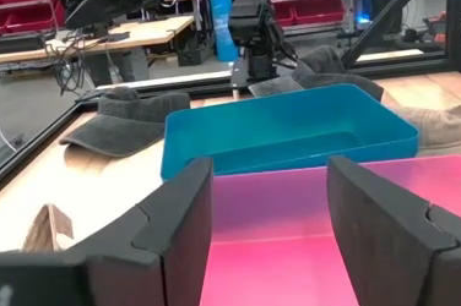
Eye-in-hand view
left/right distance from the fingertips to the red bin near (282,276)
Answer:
right by 0.028 meters
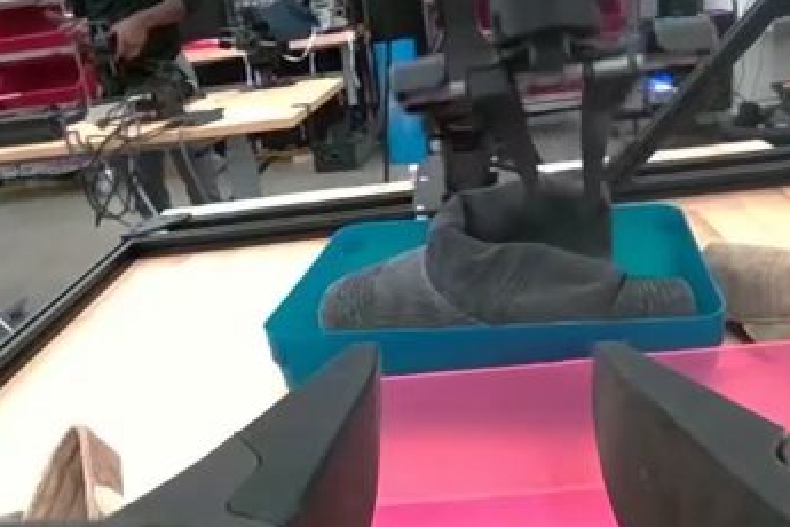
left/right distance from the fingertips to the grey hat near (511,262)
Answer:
right by 0.041 meters
